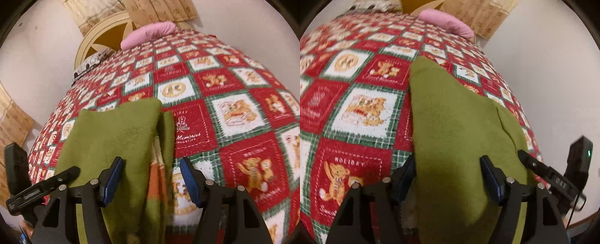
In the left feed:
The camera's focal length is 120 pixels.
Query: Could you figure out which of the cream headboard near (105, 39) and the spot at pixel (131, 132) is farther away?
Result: The cream headboard near (105, 39)
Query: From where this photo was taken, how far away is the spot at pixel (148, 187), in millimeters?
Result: 106 millimeters
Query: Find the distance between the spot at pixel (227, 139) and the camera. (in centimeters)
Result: 12.2 centimeters
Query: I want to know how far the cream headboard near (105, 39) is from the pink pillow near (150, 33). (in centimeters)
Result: 80.7 centimeters
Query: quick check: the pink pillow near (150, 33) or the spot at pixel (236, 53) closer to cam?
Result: The spot at pixel (236, 53)
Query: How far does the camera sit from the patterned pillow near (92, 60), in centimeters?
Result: 103.2 centimeters
